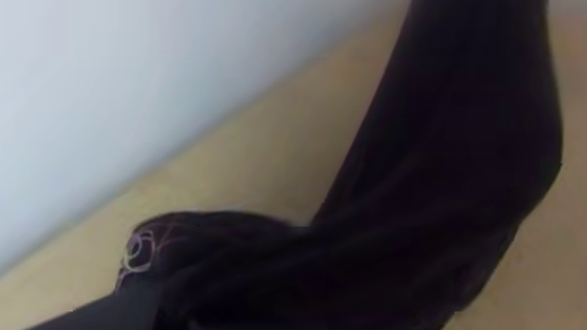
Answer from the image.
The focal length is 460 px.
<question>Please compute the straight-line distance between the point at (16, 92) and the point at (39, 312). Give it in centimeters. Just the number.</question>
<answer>24.5</answer>
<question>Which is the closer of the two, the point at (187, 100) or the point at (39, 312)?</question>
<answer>point at (39, 312)</answer>
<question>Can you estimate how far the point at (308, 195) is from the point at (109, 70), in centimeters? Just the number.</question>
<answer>28.3</answer>
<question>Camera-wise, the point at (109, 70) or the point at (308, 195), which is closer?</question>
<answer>point at (308, 195)</answer>
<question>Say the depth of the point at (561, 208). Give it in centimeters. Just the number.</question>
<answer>34.3</answer>
